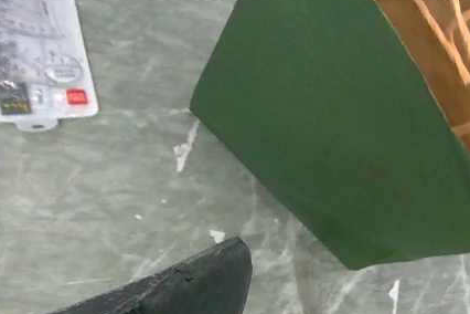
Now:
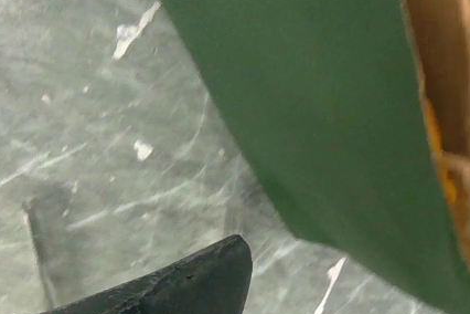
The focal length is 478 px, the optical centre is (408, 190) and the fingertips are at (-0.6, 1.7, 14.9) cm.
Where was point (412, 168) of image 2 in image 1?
[439, 143]
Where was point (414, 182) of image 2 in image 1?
[444, 155]
